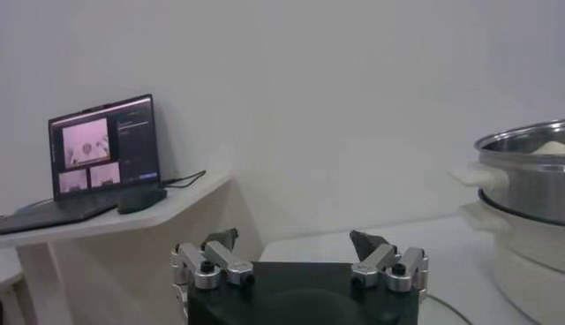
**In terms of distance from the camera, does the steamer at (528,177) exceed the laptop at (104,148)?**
no

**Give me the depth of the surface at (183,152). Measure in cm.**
82.6

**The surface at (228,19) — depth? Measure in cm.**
74.9

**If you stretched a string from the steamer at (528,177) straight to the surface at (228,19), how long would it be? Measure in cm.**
71.3

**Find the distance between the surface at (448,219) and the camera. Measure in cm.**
69.8

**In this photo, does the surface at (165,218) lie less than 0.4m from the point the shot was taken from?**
no

